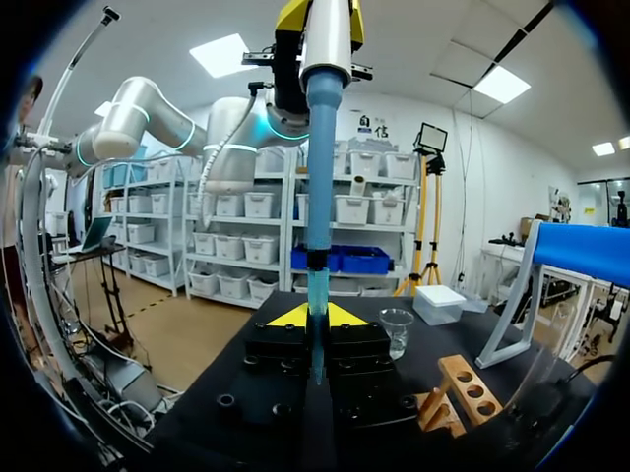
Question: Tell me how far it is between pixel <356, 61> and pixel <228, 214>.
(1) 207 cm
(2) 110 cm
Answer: 1

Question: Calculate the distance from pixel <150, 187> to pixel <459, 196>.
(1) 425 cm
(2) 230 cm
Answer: 1

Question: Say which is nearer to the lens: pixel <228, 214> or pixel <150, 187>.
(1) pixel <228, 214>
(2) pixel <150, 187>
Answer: 1

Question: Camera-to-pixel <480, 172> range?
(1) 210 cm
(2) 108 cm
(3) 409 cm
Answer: 1

